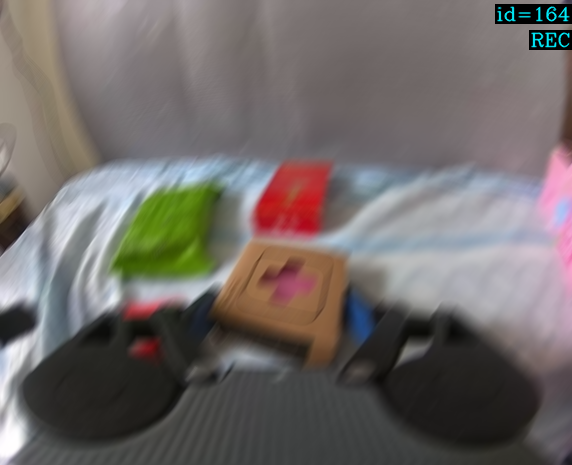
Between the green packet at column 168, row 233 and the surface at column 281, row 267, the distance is 10.5 cm.
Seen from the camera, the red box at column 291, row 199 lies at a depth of 20.4 cm.
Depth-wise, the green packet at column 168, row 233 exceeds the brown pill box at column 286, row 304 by 7.6 cm.
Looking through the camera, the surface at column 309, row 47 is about 21.6 cm away.
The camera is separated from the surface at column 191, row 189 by 23.8 cm.
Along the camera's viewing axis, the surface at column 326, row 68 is 22.6 cm out.
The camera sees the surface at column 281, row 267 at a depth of 12.6 cm.
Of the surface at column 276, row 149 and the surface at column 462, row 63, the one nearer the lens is the surface at column 462, row 63.
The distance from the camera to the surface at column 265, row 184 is 26.7 cm.
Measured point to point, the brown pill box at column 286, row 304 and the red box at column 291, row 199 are 10.9 cm apart.
